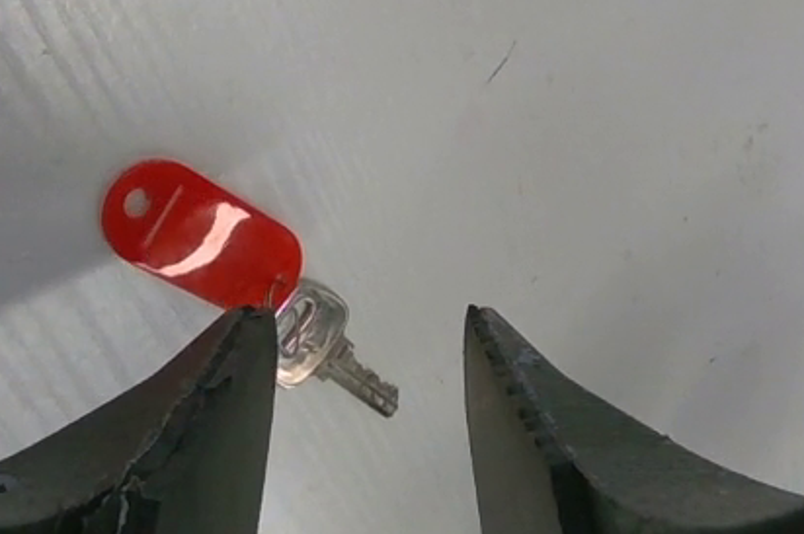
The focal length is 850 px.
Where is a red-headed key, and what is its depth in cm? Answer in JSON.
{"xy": [184, 228], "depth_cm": 17.5}
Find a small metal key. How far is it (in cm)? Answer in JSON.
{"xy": [315, 347], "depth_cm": 20.5}
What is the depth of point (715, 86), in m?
0.28
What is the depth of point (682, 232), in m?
0.29
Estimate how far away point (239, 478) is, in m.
0.11
